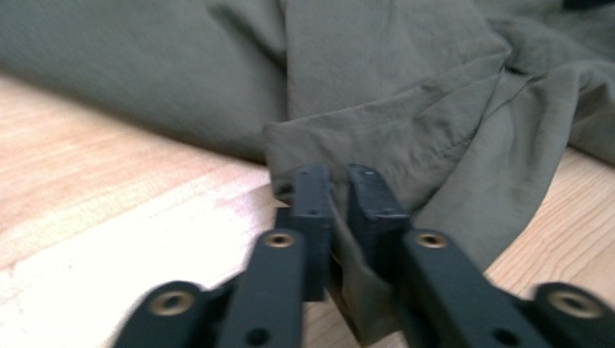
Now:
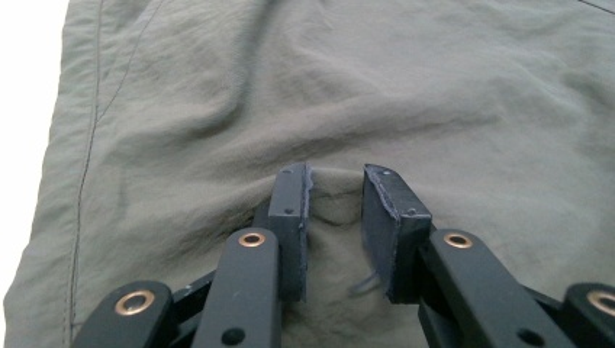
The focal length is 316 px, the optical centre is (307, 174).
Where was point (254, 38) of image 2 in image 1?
out of view
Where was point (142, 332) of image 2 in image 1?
on the gripper
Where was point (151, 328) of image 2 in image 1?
on the gripper
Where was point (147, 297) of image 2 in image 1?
on the gripper
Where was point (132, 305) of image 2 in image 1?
on the gripper
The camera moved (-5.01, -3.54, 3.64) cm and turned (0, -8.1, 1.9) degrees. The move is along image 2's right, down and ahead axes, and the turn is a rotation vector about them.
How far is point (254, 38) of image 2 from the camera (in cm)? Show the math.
In image 1: out of view, so can't triangulate
Depth ≈ 17.8 cm
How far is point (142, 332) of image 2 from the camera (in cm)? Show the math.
In image 1: it moves with the camera, so can't triangulate
Depth ≈ 5.0 cm
